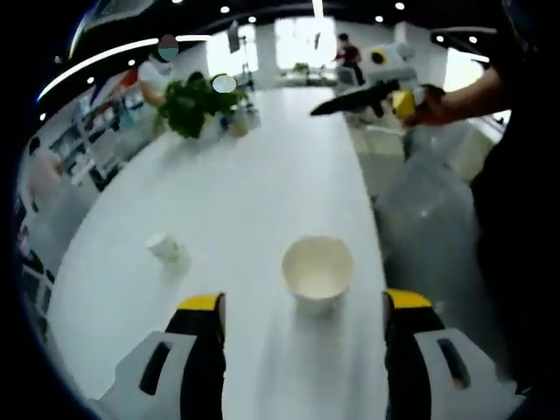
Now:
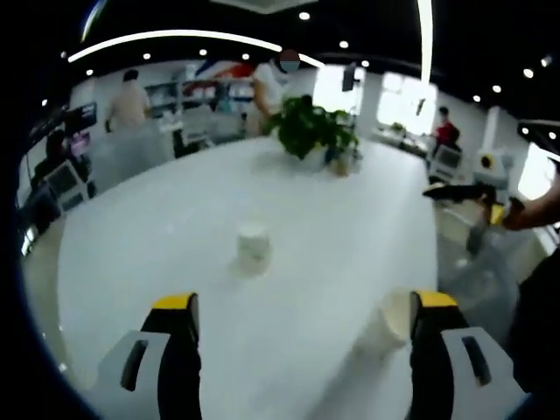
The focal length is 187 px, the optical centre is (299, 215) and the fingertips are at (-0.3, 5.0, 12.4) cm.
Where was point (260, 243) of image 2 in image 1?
[166, 245]
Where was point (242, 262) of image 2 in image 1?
[168, 268]
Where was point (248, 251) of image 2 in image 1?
[163, 257]
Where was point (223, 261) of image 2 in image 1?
[155, 275]
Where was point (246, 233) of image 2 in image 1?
[152, 242]
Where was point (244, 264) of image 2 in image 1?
[170, 269]
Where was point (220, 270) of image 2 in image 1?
[156, 285]
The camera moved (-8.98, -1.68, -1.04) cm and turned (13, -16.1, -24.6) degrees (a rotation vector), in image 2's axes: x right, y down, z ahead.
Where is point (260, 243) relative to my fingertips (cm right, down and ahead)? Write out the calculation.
Same point in image 1: (166, 245)
Lens distortion: too large to triangulate
Estimated depth ≈ 29.4 cm
Right of the camera ≈ -6.3 cm
Down from the camera ≈ 4.6 cm
From the fingertips = (right, down, depth) − fingertips = (-6.3, 4.6, 29.4) − (-0.3, 5.0, 12.4) = (-6.0, -0.4, 17.0) cm
Between the fingers? no
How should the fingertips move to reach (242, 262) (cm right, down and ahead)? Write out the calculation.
Same point in image 1: (168, 268)
Lens distortion: too large to triangulate
Estimated depth ≈ 32.1 cm
Right of the camera ≈ -10.3 cm
Down from the camera ≈ 8.7 cm
From the fingertips = (right, down, depth) − fingertips = (-10.3, 8.7, 32.1) − (-0.3, 5.0, 12.4) = (-10.0, 3.7, 19.7) cm
Between the fingers? no
